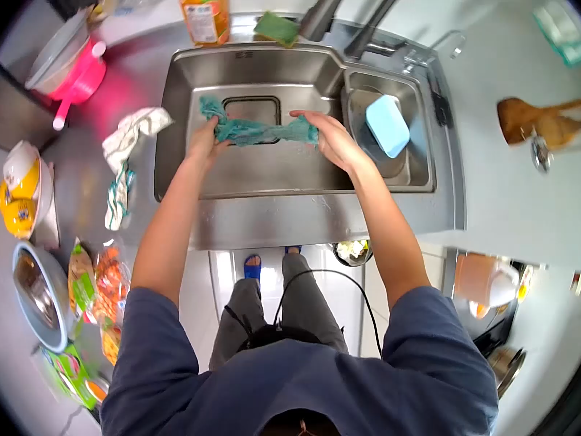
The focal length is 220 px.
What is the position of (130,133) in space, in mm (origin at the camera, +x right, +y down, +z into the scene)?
(-365, -190, 385)

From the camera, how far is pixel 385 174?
22.67 inches

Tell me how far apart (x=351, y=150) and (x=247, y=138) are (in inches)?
7.63

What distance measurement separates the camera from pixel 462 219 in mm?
504

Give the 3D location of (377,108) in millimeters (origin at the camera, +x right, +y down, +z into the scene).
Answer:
(237, -303, 530)

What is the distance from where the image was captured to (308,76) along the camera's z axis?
0.61 meters

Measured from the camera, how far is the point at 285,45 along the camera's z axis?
44.8 centimetres

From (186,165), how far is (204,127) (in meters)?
0.09

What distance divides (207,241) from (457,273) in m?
0.74

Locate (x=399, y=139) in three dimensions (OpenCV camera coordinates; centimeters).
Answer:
(32.1, -23.4, 57.7)

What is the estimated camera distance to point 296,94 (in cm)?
65.5

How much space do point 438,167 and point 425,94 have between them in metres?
0.23

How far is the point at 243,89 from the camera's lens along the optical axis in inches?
24.71

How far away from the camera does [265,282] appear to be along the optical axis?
1.99m

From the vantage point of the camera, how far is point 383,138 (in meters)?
0.54

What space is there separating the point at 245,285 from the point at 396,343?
658mm

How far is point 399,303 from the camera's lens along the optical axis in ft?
0.91
